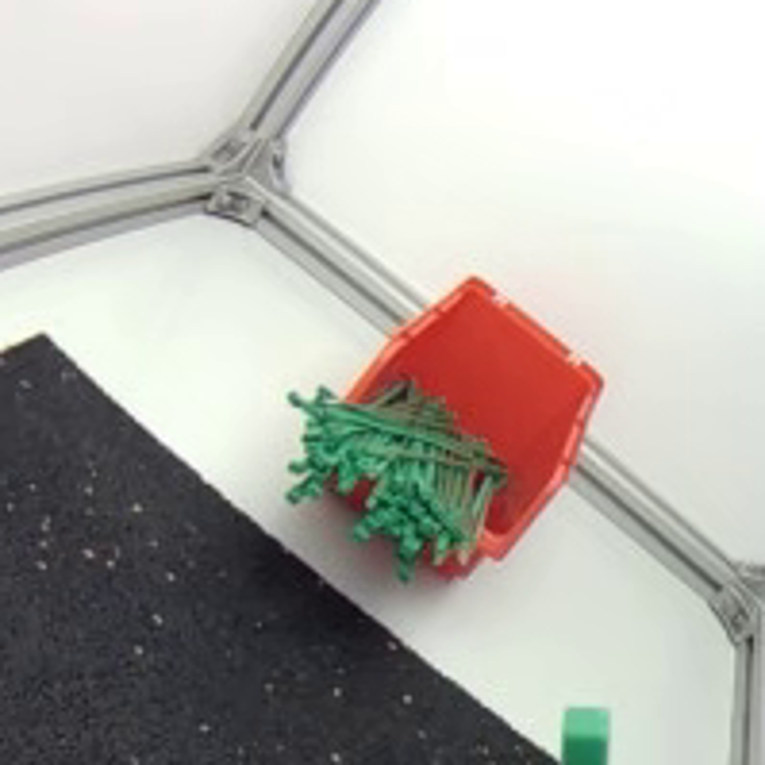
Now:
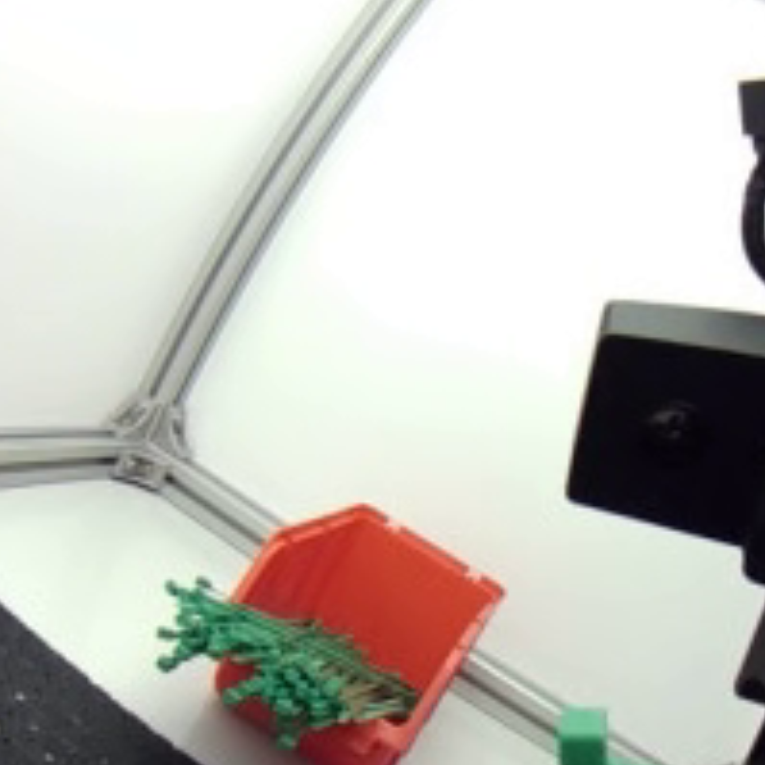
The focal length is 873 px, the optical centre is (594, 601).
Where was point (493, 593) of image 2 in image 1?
[593, 382]
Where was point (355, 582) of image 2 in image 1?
[461, 362]
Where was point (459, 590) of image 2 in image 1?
[561, 376]
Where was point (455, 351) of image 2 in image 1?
[583, 124]
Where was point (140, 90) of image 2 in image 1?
out of view
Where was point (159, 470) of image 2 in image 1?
[255, 205]
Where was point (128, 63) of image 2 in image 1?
out of view
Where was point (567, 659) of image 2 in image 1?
[647, 439]
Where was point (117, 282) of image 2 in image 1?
[227, 25]
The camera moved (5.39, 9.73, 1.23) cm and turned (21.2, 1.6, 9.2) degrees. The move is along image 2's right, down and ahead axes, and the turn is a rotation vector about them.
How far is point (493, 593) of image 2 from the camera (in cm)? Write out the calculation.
Match in image 1: (593, 382)
Lens distortion: small
Without the rotation = (593, 382) rotated by (-21.2, -1.6, -9.2) degrees = (560, 713)
Parallax in y = 713 - 593 = 120 px
Pixels from centre = 713 - 601 = 112 px
Depth = (focal length * move down - pixels from centre * move ahead) / parallax = (873 * 9.73 - 112 * 1.23) / 120 = (8494.29 - 137.76) / 120 = 8356.53 / 120 = 69.6 cm
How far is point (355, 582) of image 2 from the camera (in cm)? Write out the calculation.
Match in image 1: (461, 362)
Lens distortion: too large to triangulate
Depth by eye ≈ 70.7 cm
